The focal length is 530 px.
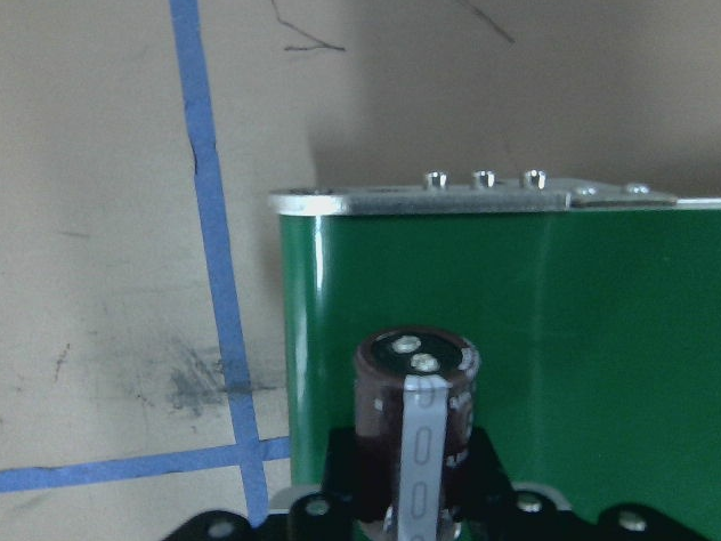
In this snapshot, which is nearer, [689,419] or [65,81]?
[689,419]

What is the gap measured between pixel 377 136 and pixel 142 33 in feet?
0.311

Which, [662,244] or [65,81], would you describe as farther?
[65,81]

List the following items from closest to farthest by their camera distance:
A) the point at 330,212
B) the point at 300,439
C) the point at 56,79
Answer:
the point at 330,212 < the point at 300,439 < the point at 56,79

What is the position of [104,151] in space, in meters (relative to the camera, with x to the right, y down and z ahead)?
(-0.098, -0.046, 0.203)

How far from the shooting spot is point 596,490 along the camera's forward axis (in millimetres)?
170

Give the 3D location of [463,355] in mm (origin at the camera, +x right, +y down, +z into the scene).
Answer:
(26, 21, 132)

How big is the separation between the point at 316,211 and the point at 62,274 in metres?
0.131

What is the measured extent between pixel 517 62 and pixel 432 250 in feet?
0.343

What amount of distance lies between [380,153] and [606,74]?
9.6 cm

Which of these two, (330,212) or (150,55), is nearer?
(330,212)

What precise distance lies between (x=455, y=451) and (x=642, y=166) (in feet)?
0.512

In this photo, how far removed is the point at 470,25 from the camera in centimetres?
20.2

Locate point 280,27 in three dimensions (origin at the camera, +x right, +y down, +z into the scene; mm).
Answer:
(-30, -91, 198)

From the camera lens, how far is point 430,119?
0.208 meters

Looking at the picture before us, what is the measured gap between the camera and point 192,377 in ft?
0.740

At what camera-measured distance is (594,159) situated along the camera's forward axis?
0.708ft

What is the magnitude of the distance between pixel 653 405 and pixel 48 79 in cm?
23.9

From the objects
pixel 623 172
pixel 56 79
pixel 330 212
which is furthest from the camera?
pixel 623 172

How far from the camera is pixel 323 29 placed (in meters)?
0.199

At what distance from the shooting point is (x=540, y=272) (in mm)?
152

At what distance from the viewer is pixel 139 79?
0.198m

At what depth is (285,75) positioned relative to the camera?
0.660ft
